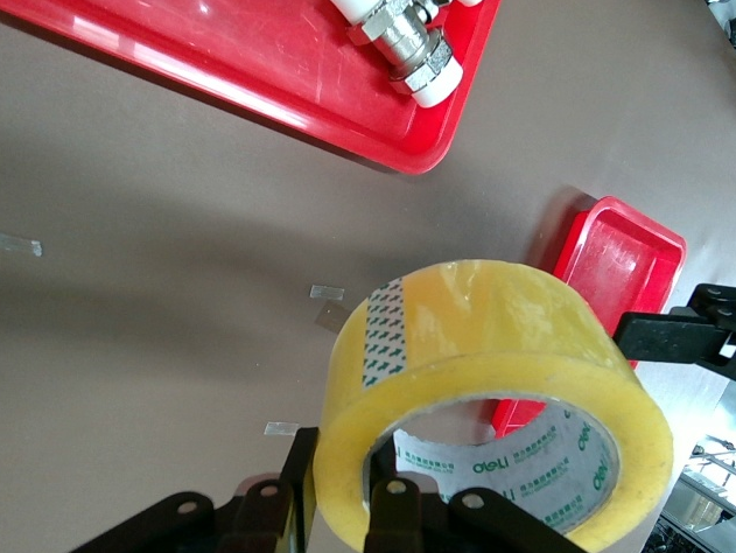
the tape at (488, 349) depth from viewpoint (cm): 11.6
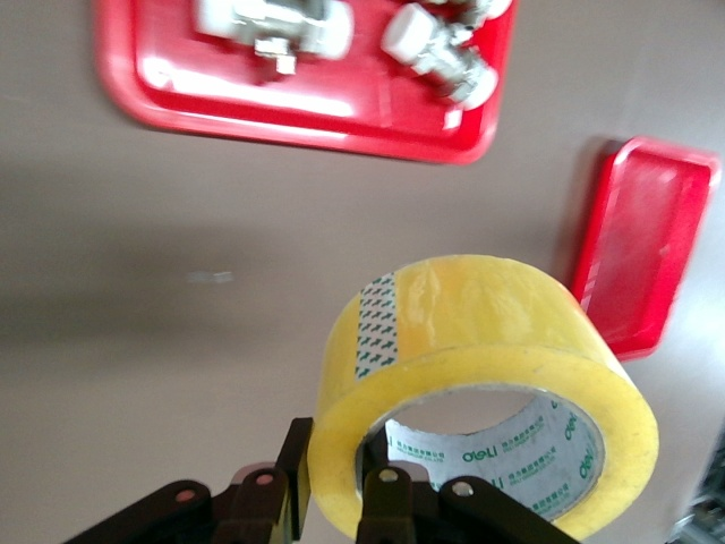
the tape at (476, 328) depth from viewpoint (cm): 12.1
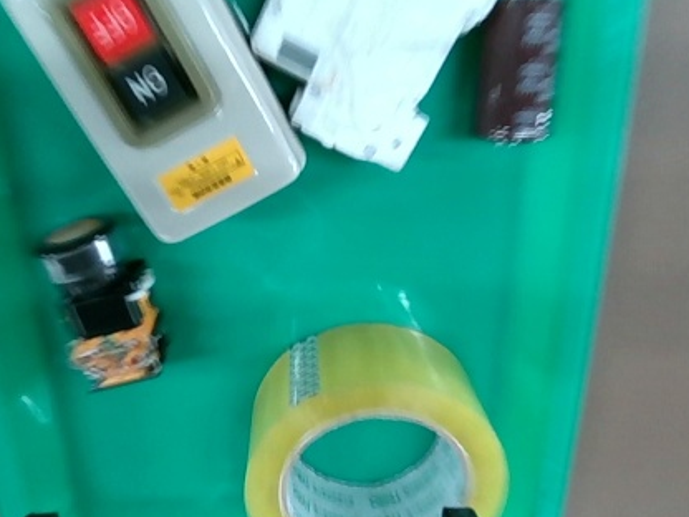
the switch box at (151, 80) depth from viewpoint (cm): 19.6
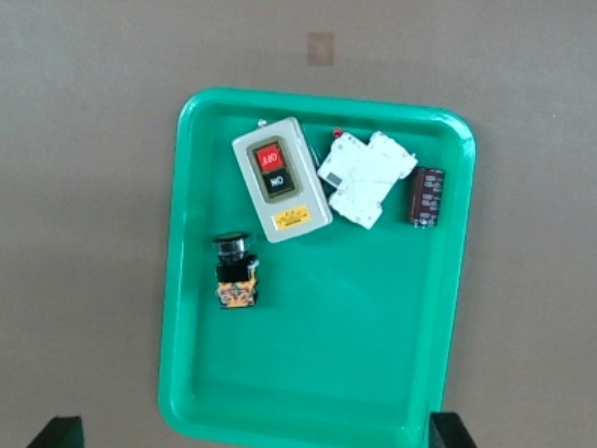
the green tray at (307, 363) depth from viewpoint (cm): 56.6
